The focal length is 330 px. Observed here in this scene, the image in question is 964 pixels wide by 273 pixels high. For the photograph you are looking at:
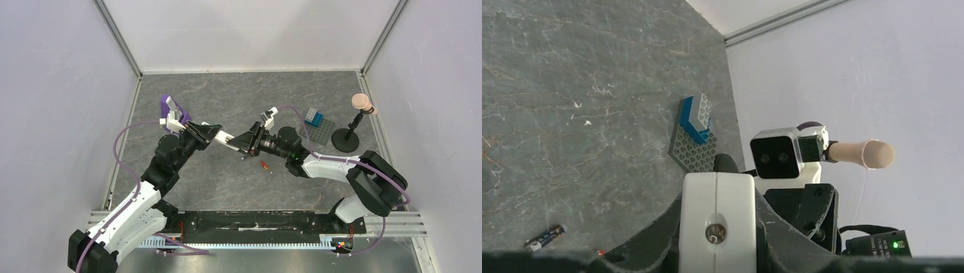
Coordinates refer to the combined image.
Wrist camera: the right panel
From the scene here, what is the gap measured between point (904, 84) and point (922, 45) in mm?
98

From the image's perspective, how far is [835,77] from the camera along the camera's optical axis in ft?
2.758

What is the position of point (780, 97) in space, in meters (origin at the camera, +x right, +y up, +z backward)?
(0.156, 0.103, -0.896)

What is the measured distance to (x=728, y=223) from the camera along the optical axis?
0.083 m

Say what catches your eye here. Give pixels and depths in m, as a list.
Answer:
- dark battery (544,236): 0.309 m

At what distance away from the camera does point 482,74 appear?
30.5 centimetres

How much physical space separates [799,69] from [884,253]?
67.3 cm

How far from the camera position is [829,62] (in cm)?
85.5

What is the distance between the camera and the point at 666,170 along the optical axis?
0.528 m

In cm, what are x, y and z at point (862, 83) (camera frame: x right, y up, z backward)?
(34.2, 13.1, -80.9)

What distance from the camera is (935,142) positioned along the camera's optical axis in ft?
2.361

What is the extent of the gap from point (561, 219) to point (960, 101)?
0.797 m

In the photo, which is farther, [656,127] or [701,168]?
[701,168]

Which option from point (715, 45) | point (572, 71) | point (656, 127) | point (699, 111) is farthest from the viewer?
point (715, 45)

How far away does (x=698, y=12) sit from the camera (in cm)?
81.1

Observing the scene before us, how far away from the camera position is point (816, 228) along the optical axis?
221 millimetres

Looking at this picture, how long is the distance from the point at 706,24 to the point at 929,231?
2.304 feet

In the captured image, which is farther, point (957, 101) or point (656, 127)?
point (957, 101)
